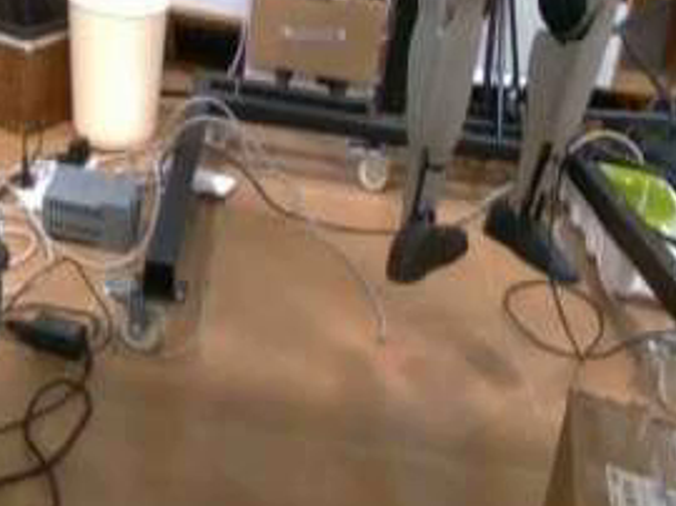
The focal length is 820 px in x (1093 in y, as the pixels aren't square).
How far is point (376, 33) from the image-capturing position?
7.140 ft

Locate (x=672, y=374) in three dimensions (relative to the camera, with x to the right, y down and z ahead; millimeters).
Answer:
(589, 161, 1499)

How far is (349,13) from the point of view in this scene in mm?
2155

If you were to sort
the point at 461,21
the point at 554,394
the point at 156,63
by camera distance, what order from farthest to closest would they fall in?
the point at 156,63, the point at 554,394, the point at 461,21

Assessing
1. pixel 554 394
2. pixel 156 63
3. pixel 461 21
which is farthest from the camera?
pixel 156 63

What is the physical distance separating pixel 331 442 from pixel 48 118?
1.12m

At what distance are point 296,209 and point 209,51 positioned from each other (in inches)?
31.54

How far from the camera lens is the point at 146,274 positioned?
1.29 m

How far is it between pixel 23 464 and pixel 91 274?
452 mm

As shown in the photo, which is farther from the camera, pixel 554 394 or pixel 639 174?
pixel 639 174

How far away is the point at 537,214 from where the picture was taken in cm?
145.0

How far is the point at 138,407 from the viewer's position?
1252mm

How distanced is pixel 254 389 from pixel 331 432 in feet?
0.47

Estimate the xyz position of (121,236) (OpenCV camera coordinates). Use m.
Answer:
(-0.437, -0.026, 1.593)

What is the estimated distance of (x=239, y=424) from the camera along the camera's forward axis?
126.2 cm

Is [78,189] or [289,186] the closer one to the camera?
[78,189]

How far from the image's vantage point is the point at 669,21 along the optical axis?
2578 mm

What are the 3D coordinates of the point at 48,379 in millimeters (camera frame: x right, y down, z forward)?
(-464, 151, 1259)

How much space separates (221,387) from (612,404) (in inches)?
23.59

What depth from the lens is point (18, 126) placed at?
1.94 metres

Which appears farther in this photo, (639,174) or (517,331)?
(639,174)

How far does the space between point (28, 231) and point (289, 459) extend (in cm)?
71.4

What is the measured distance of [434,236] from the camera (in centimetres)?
128.5
